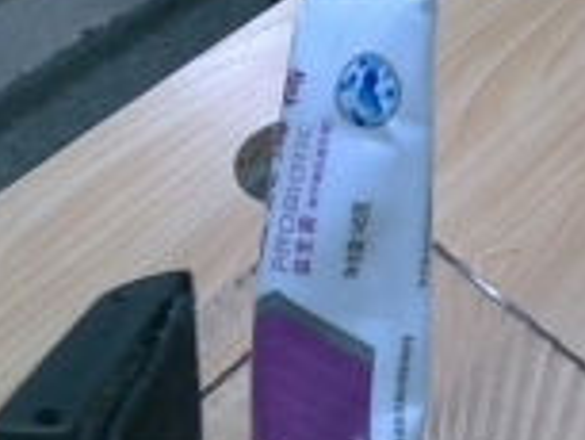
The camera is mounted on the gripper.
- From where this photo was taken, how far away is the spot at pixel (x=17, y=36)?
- roughly 1469 mm
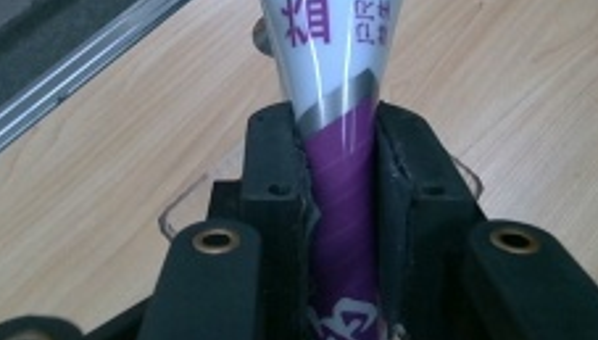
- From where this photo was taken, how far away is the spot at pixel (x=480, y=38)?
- roughly 407 mm
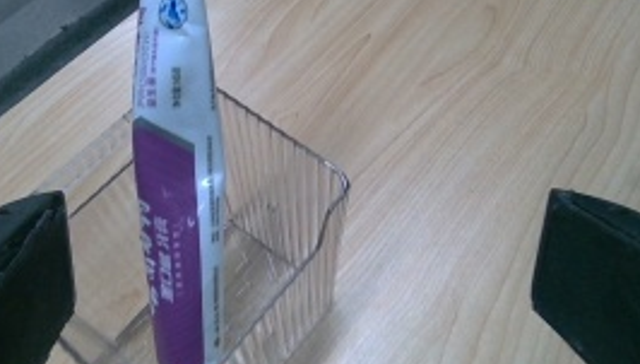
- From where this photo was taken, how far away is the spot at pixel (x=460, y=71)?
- roughly 372 mm
